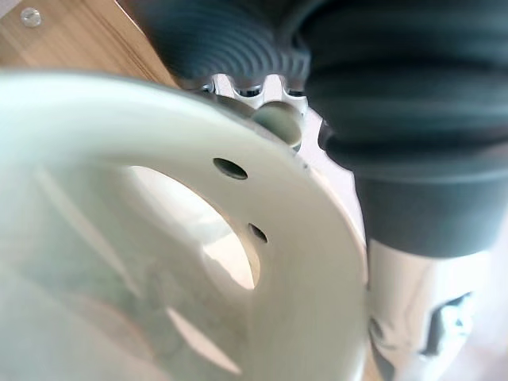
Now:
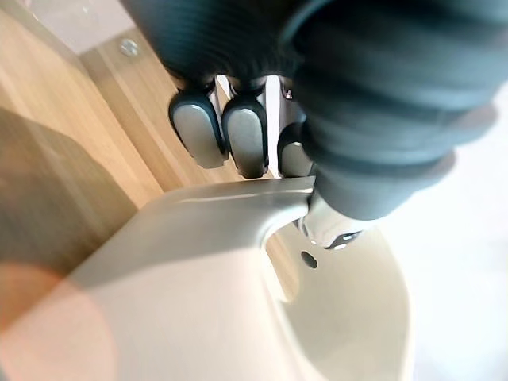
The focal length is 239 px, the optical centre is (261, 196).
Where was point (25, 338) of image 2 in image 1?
out of view
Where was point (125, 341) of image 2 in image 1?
out of view
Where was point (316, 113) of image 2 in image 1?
on the gripper
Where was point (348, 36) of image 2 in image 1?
on the gripper
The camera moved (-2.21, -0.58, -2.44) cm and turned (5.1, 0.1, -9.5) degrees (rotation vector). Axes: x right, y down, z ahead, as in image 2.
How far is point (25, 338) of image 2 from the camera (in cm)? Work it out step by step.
Same point in image 1: out of view, so can't triangulate
Estimated depth ≈ 5.1 cm
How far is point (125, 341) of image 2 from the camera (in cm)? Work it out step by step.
Same point in image 1: out of view, so can't triangulate
Estimated depth ≈ 6.9 cm
